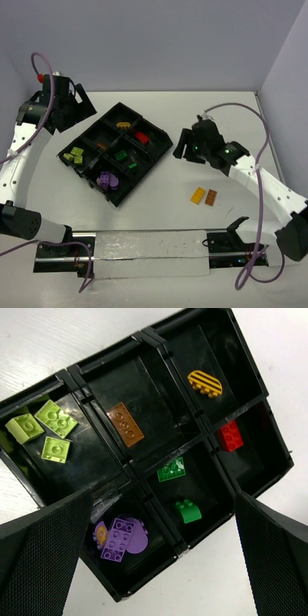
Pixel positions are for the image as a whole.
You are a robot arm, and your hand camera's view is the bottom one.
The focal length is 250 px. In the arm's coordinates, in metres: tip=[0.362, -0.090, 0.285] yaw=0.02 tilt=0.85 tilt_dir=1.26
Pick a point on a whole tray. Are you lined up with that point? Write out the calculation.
Whole tray: at (260, 385)
Spot straight below the gripper: (118, 464)
Gap right in the image ≈ 0.214 m
Gap up in the image ≈ 0.117 m
Image right, in the arm's axes = (cos(yaw), sin(yaw)) = (cos(0.02), sin(0.02)) = (1.000, 0.020)
Image up, in the arm's axes = (-sin(yaw), cos(yaw)) = (-0.020, 1.000)
Move = gap right × image right + gap up × image up = 0.214 × (1.000, 0.020) + 0.117 × (-0.020, 1.000) = (0.212, 0.121) m
New position = tip + move = (0.362, -0.090) + (0.212, 0.121) = (0.574, 0.031) m
Length of the move = √(0.212² + 0.121²) = 0.244 m
Lined up (within 0.02 m)? 0.244 ≥ 0.02, so no
